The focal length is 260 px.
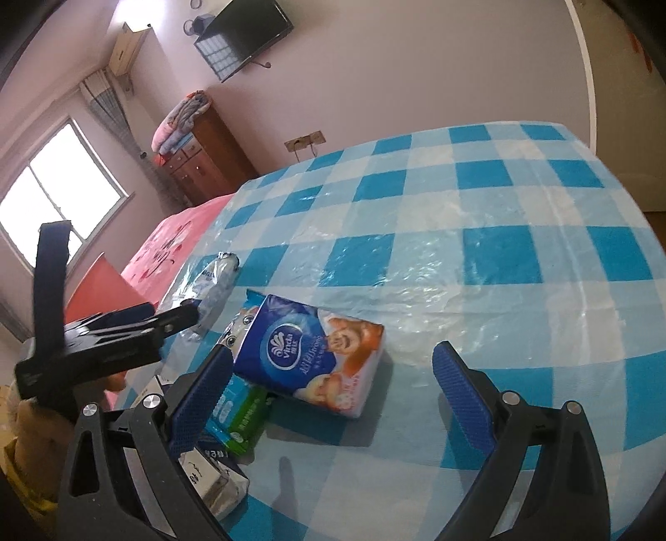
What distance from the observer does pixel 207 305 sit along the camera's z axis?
0.233m

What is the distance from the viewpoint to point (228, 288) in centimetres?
25.7

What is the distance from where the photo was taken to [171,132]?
139.8 centimetres

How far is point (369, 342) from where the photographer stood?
0.423ft

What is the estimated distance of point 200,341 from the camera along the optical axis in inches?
8.85

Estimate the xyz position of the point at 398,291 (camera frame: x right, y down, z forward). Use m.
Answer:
(0.043, 0.010, 0.171)

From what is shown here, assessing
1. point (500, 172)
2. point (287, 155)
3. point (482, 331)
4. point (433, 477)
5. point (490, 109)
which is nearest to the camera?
point (433, 477)

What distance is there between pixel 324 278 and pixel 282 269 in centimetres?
5.2

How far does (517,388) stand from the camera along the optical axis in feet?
0.322

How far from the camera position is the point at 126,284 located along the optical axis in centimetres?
31.7

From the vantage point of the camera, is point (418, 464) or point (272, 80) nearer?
point (418, 464)

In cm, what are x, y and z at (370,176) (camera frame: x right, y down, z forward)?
(4.2, -11.9, 28.9)

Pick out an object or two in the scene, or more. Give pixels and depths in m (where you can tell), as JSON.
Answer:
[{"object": "tissue pack", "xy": [310, 354], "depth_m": 0.126}, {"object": "dark television", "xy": [244, 35]}, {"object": "window", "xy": [62, 187]}, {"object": "blue-green wrapper", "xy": [241, 411], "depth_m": 0.135}]

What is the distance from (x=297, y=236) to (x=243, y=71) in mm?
1710

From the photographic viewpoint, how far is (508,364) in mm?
108

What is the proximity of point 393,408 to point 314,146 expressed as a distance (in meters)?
1.746

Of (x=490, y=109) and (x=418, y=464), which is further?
(x=490, y=109)

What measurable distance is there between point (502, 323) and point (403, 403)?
7.3 centimetres
